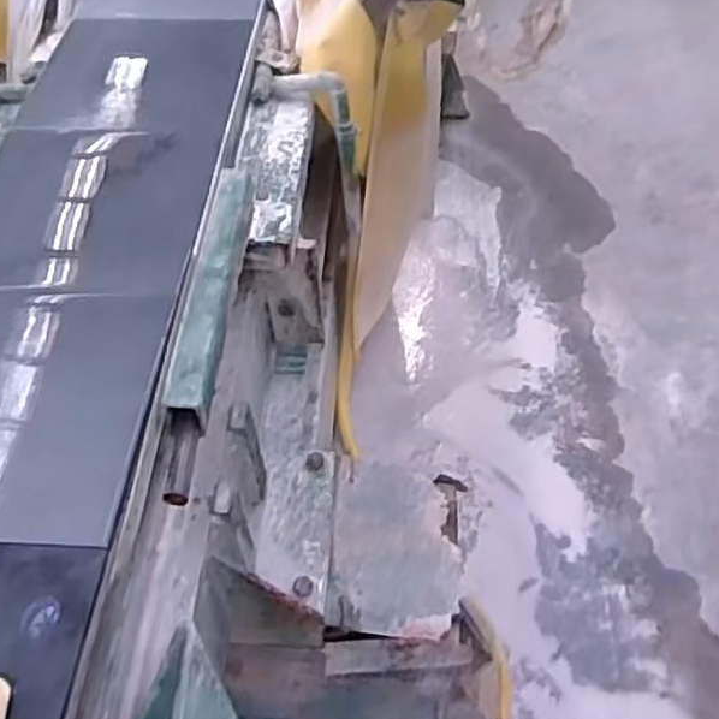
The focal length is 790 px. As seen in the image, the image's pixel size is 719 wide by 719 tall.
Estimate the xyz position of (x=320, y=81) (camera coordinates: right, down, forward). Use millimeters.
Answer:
(-59, -426, 1200)

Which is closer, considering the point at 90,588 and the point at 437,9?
the point at 90,588

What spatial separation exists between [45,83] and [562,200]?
1.329m

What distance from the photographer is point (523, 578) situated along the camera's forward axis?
1437mm

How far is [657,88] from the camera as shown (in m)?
2.276

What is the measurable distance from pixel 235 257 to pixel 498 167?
1349 mm

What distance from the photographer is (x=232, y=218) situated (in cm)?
95.5

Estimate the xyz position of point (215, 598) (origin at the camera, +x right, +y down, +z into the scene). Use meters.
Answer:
(-0.160, 0.267, 0.892)

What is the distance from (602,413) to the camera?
164.4 centimetres

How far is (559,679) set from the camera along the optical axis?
1.329 meters

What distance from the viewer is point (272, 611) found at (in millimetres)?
959

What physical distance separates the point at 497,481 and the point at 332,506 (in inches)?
20.37

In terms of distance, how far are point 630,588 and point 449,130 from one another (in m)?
1.331

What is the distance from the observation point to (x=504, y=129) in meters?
2.208

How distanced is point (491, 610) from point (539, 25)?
973 millimetres

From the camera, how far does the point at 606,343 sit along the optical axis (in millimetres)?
1749

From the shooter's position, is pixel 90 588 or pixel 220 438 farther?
pixel 220 438

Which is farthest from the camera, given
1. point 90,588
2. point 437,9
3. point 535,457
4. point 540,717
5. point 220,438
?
point 535,457

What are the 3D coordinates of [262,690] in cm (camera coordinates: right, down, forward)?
(-13.1, 45.0, 108.7)

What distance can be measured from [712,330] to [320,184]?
0.942 m

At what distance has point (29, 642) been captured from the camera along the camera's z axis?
64.3 centimetres

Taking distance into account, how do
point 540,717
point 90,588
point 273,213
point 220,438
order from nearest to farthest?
point 90,588
point 220,438
point 273,213
point 540,717

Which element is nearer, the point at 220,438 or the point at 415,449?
the point at 220,438
